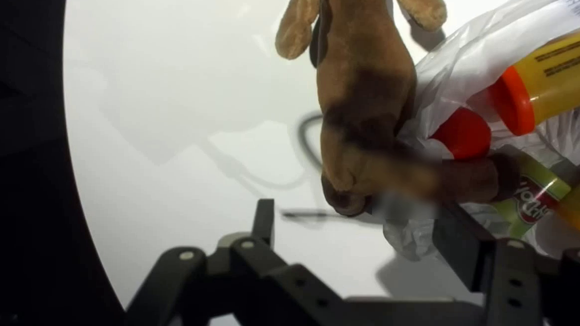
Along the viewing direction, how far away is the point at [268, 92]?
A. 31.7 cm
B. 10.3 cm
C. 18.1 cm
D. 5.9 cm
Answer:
A.
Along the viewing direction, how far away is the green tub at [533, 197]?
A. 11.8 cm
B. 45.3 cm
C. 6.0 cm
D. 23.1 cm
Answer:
D.
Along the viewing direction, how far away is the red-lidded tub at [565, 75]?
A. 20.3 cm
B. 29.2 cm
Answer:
A.
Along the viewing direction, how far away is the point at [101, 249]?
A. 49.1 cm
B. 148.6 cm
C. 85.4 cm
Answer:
A.
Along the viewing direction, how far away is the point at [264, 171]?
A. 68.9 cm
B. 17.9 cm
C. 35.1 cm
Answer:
C.
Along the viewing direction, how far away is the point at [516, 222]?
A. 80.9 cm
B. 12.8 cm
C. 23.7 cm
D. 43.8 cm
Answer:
C.
